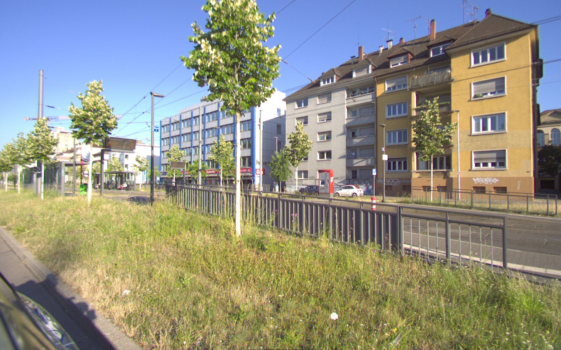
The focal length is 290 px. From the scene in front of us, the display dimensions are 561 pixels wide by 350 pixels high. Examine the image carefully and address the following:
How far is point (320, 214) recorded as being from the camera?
6168mm

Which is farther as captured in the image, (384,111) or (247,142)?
(247,142)

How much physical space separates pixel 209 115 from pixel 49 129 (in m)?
44.9

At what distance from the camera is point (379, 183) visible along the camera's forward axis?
122 feet

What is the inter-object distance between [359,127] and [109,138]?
3327 cm

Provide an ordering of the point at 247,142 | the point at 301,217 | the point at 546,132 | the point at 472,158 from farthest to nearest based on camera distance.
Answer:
the point at 546,132, the point at 247,142, the point at 472,158, the point at 301,217

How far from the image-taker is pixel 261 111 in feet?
24.8

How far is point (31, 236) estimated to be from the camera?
7.27 m

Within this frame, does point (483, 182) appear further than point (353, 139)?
No

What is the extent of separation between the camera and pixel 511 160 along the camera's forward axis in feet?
86.4

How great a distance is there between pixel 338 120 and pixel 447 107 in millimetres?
14163

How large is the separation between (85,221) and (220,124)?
52.4 meters

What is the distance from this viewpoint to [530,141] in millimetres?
25543

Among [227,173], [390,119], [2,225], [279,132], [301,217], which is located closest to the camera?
[301,217]

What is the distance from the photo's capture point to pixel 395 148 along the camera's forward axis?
35836 mm

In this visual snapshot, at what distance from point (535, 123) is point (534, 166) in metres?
7.62

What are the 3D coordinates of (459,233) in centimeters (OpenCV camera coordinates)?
(512, 162, 814)

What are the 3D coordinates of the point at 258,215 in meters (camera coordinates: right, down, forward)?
(-0.37, 0.85, 6.15)

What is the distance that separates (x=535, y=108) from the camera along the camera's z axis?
31961 mm

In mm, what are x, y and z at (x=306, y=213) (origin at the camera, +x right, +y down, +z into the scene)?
(665, 837, 6416)

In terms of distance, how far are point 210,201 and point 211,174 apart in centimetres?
5379

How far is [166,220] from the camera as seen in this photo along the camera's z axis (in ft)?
25.9

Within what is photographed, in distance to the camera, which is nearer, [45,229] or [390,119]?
[45,229]
